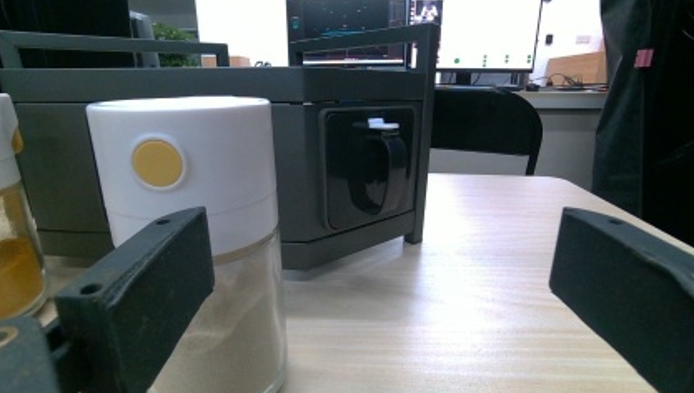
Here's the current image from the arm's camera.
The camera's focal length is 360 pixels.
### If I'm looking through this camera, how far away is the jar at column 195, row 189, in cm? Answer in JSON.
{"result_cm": 9.9}

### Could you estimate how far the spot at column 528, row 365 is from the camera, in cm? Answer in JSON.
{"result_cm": 15.8}

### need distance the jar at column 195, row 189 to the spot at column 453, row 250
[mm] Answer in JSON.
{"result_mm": 216}

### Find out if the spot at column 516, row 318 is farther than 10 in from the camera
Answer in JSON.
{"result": false}

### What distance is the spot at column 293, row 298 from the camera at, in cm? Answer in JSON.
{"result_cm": 21.0}

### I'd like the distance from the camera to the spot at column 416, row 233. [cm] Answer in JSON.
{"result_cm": 27.8}

